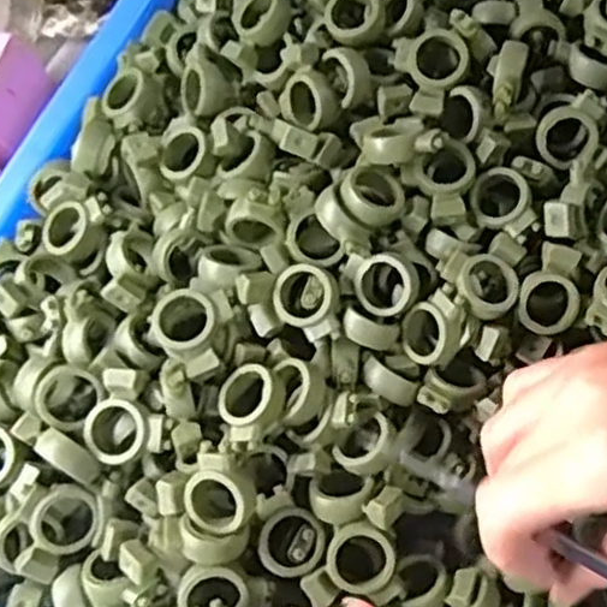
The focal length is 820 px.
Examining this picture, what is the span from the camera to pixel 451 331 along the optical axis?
331 millimetres

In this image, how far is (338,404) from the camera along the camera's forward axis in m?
0.331

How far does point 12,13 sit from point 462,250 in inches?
13.24

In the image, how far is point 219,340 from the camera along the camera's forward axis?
35.2 cm

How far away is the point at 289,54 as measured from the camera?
36.5cm

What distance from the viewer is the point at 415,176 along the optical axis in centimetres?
34.8

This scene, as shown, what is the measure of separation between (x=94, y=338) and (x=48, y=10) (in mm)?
266

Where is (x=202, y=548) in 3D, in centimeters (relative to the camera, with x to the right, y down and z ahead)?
(-3.7, 9.4, 31.8)

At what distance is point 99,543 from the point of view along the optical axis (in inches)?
13.51

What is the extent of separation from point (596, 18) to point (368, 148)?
0.397 ft

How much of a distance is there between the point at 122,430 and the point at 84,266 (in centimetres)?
8.7

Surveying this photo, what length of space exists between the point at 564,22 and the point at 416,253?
13.3 cm

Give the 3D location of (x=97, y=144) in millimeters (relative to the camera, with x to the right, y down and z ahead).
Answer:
(-91, -72, 390)

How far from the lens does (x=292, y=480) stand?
33.4 cm

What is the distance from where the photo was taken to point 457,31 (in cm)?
35.6

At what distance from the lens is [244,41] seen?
0.383m

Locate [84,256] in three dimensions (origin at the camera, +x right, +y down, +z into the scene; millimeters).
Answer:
(-97, -21, 389)

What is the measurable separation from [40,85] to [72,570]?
0.905ft
